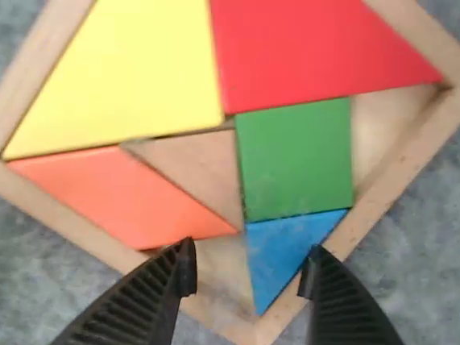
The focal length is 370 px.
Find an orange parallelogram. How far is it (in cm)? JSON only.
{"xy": [121, 197], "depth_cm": 13.1}
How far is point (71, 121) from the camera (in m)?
0.12
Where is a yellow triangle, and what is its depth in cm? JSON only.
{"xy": [129, 72], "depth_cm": 12.1}
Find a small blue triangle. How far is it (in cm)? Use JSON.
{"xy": [282, 246], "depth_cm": 13.2}
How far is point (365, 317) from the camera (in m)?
0.09
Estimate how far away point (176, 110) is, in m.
0.12
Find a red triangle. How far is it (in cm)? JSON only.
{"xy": [314, 47], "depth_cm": 11.7}
